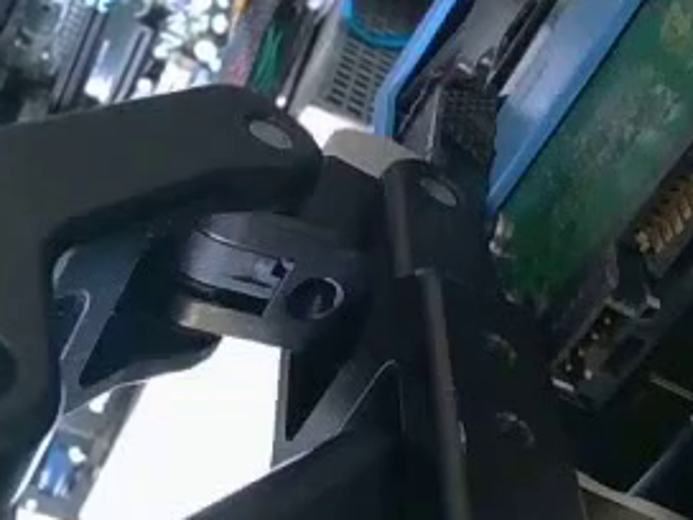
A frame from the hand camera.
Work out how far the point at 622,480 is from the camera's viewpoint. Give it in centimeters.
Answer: 11.3 centimeters
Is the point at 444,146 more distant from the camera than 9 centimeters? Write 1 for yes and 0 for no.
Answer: 1
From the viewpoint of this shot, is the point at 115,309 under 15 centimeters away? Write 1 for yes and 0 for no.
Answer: 1
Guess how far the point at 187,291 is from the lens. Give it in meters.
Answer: 0.104 meters
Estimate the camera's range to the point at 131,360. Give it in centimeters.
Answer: 10.4 centimeters
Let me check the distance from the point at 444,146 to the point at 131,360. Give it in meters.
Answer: 0.051 meters
